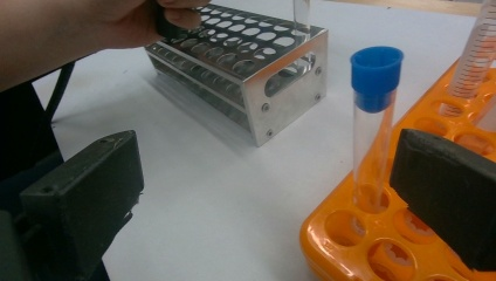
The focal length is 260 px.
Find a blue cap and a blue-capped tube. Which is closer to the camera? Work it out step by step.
Blue cap: pixel (379, 84), depth ≈ 8.5 cm
Blue-capped tube: pixel (372, 139), depth ≈ 10.5 cm
Comparison: 8.5 < 10.5
Answer: blue cap
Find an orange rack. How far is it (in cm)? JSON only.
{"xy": [362, 246], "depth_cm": 11.7}
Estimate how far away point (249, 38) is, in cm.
24.3
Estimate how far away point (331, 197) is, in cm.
13.9
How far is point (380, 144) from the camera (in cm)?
10.7
